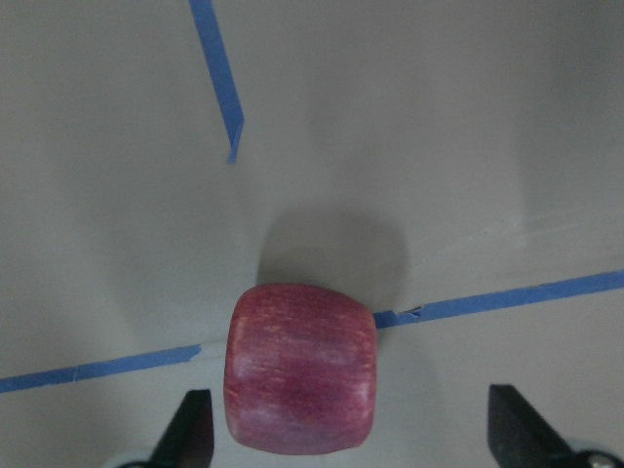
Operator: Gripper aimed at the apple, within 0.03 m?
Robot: Yes.
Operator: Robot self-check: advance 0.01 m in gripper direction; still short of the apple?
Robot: Yes.
